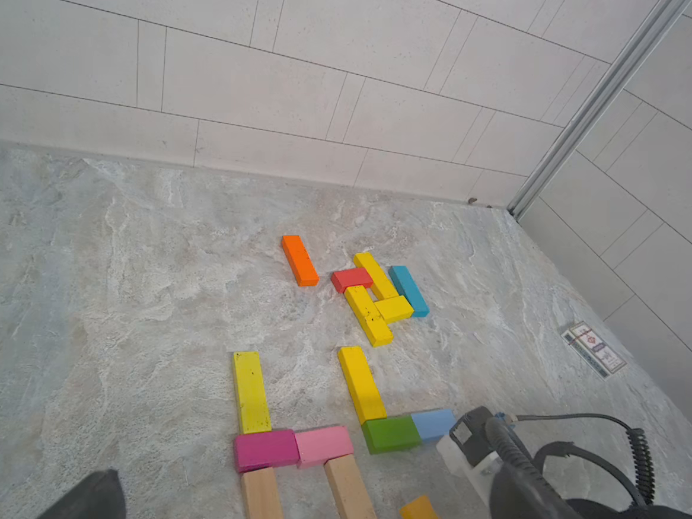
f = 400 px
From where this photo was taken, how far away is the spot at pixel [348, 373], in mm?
Measured from the camera, the spot at pixel [348, 373] is 470 mm away.
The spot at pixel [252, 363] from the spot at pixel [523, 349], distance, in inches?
Measured in 3D, the distance from the spot at pixel [252, 363] to the spot at pixel [523, 349] is 16.8 in.
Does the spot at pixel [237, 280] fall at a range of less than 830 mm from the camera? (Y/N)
Y
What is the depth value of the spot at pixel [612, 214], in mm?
The estimated depth of the spot at pixel [612, 214] from the camera is 847 mm.
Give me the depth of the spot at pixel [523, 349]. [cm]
From the lens, the spot at pixel [523, 349] is about 63.6 cm away.
